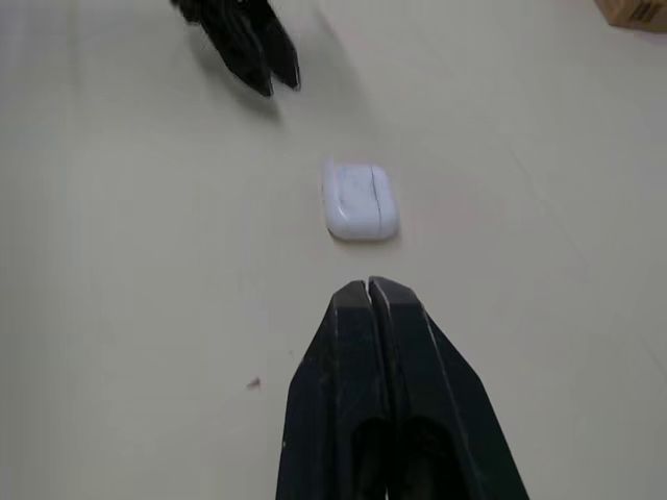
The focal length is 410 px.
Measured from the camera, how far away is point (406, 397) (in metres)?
0.06

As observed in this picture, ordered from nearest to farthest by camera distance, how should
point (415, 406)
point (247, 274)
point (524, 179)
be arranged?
point (415, 406)
point (247, 274)
point (524, 179)

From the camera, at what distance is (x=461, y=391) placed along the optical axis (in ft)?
0.21

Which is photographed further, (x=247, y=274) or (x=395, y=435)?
(x=247, y=274)

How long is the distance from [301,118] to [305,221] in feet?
0.29

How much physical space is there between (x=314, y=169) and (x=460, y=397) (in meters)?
0.22

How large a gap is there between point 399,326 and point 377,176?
198 millimetres

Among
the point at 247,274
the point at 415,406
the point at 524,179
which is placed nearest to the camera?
the point at 415,406

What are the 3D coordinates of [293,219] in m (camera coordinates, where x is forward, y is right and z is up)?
(0.239, -0.023, 0.019)

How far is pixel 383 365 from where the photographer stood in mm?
67

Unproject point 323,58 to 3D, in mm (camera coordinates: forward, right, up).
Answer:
(330, -7, 157)

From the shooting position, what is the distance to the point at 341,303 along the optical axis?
79mm

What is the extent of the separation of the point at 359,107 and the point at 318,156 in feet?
0.21

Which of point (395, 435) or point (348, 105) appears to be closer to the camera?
point (395, 435)

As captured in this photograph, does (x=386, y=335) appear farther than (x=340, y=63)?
No

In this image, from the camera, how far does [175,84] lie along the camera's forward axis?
282 millimetres

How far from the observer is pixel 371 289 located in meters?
0.09

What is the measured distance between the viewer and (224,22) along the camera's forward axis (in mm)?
262

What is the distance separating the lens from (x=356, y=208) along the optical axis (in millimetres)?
241

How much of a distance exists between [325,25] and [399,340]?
36.3 centimetres

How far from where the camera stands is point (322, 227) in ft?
0.79

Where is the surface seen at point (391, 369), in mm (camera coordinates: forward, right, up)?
(65, 9, -19)

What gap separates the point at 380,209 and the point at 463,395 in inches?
7.42
